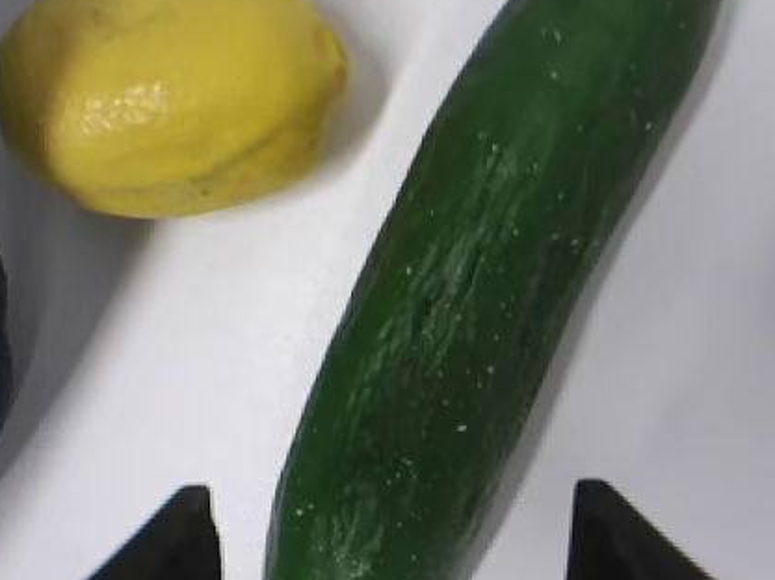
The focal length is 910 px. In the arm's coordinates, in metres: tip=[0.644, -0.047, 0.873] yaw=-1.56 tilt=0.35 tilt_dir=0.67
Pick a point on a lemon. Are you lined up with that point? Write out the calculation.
Lemon: pixel (171, 82)
Where the gripper would land: (442, 450)
Error right in the picture: about -0.053 m
Error up in the picture: about 0.069 m
Picture right, in the arm's axes = (cos(yaw), sin(yaw)) = (cos(-1.56), sin(-1.56)) = (0.011, -1.000)
Picture up, in the arm's axes = (-sin(yaw), cos(yaw)) = (1.000, 0.011)
Move = error right * picture right + error up * picture up = -0.053 * (0.011, -1.000) + 0.069 * (1.000, 0.011) = (0.068, 0.054) m
Target = tip + move = (0.644, -0.047) + (0.068, 0.054) = (0.712, 0.007) m
Length of the move = sqrt(0.068^2 + 0.054^2) = 0.087 m
Lined up (within 0.02 m)? 0.087 >= 0.02, so no
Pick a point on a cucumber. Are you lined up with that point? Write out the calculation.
Cucumber: pixel (530, 164)
Where the gripper would land: (442, 450)
Error right in the picture: about 0.015 m
Error up in the picture: about 0.053 m
Picture right, in the arm's axes = (cos(yaw), sin(yaw)) = (cos(-1.56), sin(-1.56)) = (0.011, -1.000)
Picture up, in the arm's axes = (-sin(yaw), cos(yaw)) = (1.000, 0.011)
Move = error right * picture right + error up * picture up = 0.015 * (0.011, -1.000) + 0.053 * (1.000, 0.011) = (0.053, -0.014) m
Target = tip + move = (0.644, -0.047) + (0.053, -0.014) = (0.697, -0.061) m
Length of the move = sqrt(0.053^2 + (-0.014)^2) = 0.055 m
Lined up (within 0.02 m)? 0.055 >= 0.02, so no
